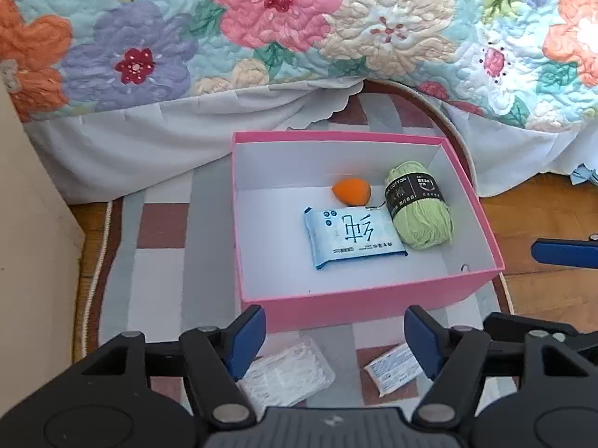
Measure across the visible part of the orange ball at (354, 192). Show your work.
Actual size ≈ 5.1 cm
Opposite edges: (333, 192), (370, 192)
Size in pixels = 370 - 333 = 37 px
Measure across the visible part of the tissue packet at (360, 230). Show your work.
Actual size ≈ 11.3 cm
Opposite edges: (309, 239), (393, 225)
Size in pixels = √((393 - 309)² + (239 - 225)²) = 85 px
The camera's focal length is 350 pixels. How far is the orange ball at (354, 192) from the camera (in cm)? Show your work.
Distance from the camera = focal length · actual size / size in pixels = 350 · 5.1 / 37 = 48.2 cm
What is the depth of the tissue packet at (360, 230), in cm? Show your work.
Distance from the camera = focal length · actual size / size in pixels = 350 · 11.3 / 85 = 46.5 cm
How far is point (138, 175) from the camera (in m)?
0.406
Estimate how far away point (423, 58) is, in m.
0.374
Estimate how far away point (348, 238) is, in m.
0.438
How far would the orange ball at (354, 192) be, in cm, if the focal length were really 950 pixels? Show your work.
Distance from the camera = focal length · actual size / size in pixels = 950 · 5.1 / 37 = 130.9 cm
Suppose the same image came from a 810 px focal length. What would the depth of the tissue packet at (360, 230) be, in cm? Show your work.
Distance from the camera = focal length · actual size / size in pixels = 810 · 11.3 / 85 = 107.7 cm
